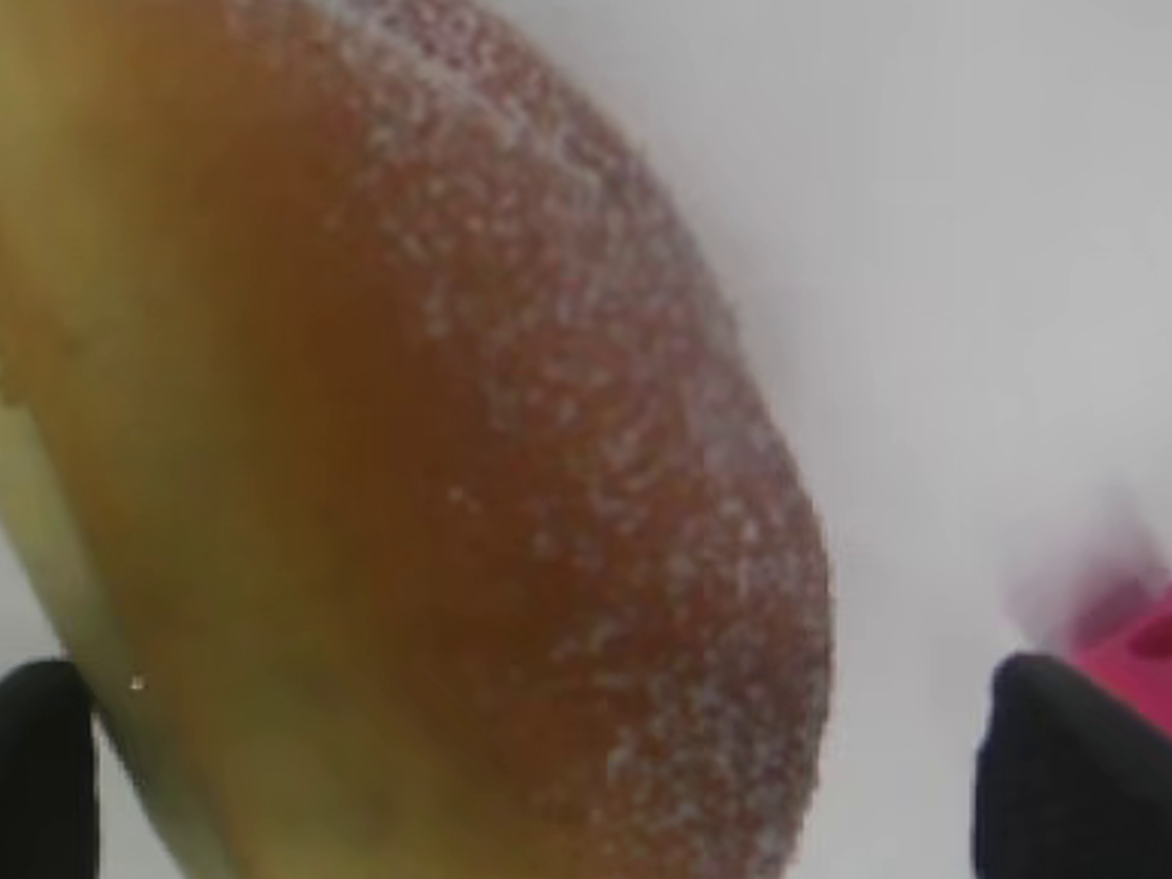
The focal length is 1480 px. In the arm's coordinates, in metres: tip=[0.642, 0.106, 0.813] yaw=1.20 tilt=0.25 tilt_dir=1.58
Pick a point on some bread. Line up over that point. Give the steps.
Bread: at (379, 451)
Where the gripper would land: (540, 765)
Gap right in the image ≈ -0.015 m
Gap up in the image ≈ 0.032 m
Image right, in the arm's axes = (cos(yaw), sin(yaw)) = (cos(1.20), sin(1.20)) = (0.362, 0.932)
Image up, in the arm's axes = (-sin(yaw), cos(yaw)) = (-0.932, 0.362)
Move = gap right × image right + gap up × image up = -0.015 × (0.362, 0.932) + 0.032 × (-0.932, 0.362) = (-0.035, -0.002) m
New position = tip + move = (0.642, 0.106) + (-0.035, -0.002) = (0.607, 0.104) m
Distance to move = √((-0.035)² + (-0.002)²) = 0.035 m
Lined up already (within 0.02 m)? 0.035 ≥ 0.02, so no
